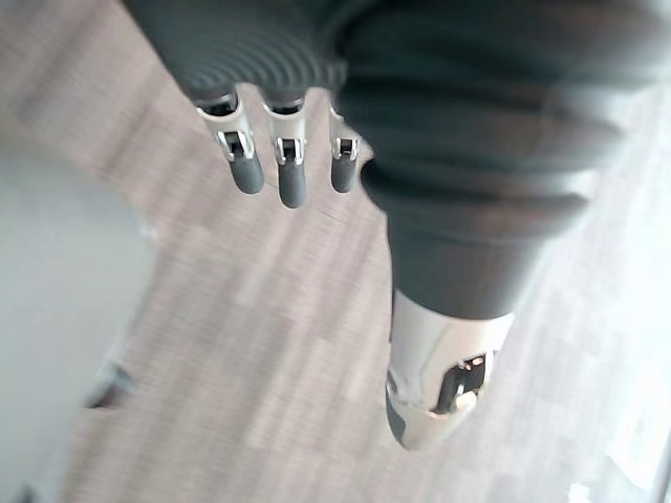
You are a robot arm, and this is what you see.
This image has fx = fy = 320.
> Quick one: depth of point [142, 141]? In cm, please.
Its depth is about 50.8 cm.
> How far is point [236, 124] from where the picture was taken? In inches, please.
It's about 5.4 in away.
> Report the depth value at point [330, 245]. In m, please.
About 0.674 m.
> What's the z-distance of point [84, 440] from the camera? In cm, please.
It's about 48.3 cm away.
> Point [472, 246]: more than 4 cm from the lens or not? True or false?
true
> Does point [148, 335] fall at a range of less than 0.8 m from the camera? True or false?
true
